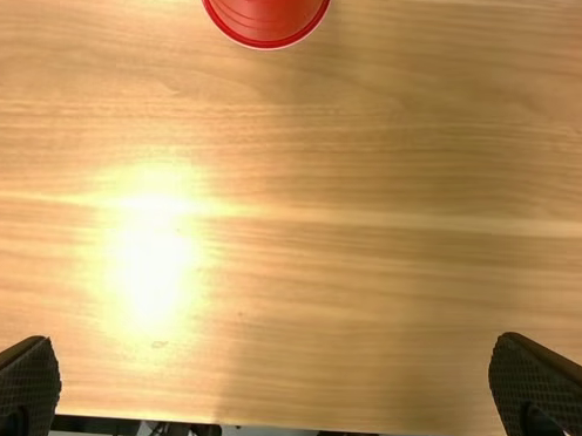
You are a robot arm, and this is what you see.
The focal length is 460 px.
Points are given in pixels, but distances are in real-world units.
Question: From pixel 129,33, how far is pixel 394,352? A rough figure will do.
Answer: 32cm

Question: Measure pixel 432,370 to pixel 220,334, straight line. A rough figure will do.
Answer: 17cm

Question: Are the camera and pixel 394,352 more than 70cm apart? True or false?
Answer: false

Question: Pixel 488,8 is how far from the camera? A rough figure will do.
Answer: 33cm

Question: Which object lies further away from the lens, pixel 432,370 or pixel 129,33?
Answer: pixel 432,370

